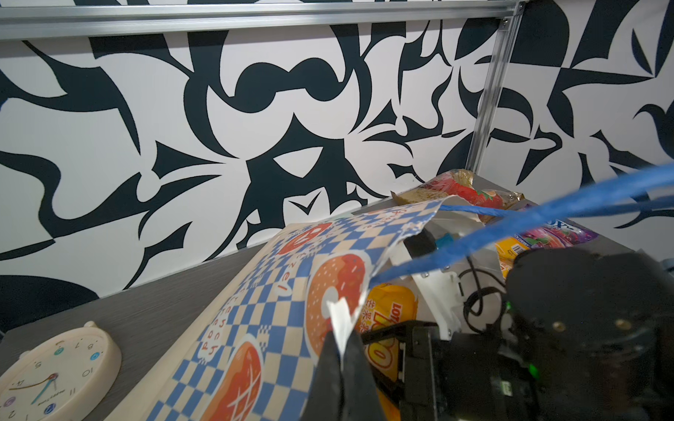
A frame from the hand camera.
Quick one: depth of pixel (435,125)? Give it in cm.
It's about 71.0 cm away.
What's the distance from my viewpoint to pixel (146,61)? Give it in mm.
Its depth is about 377 mm.
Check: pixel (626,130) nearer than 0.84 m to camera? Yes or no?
yes
